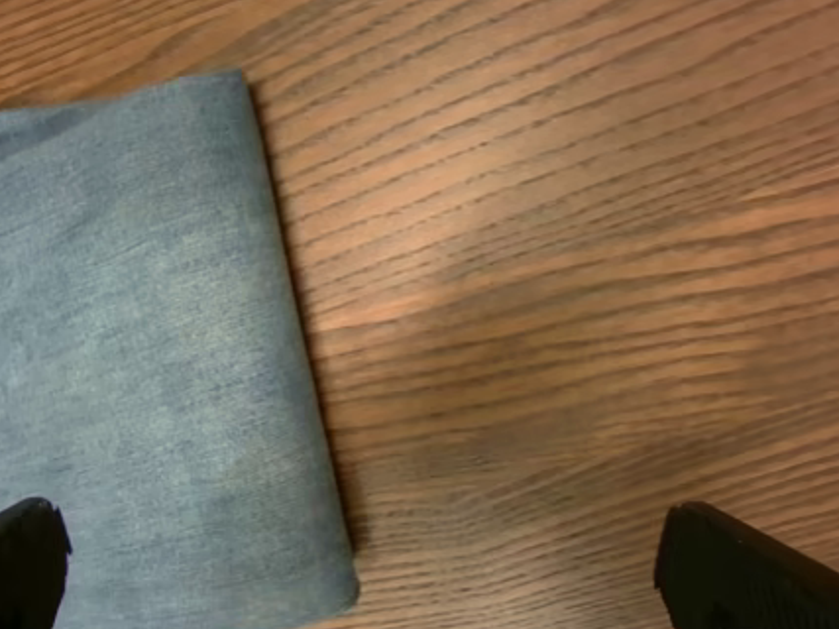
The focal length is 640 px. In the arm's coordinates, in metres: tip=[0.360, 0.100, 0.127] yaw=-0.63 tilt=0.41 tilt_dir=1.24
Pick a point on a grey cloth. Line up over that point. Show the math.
Grey cloth: pixel (20, 331)
Going straight down, the gripper lands at: (410, 384)
Offset right in the image ~ -0.137 m
Offset up in the image ~ 0.019 m
Image right, in the arm's axes = (cos(yaw), sin(yaw)) = (cos(-0.63), sin(-0.63)) = (0.808, -0.589)
Image up, in the arm's axes = (-sin(yaw), cos(yaw)) = (0.589, 0.808)
Move = offset right * image right + offset up * image up = -0.137 * (0.808, -0.589) + 0.019 * (0.589, 0.808) = (-0.100, 0.096) m
Target = tip + move = (0.360, 0.100) + (-0.100, 0.096) = (0.260, 0.196) m
Distance to move = sqrt((-0.100)**2 + 0.096**2) = 0.139 m
Lined up before moving (within 0.02 m)? 0.139 >= 0.02, so no
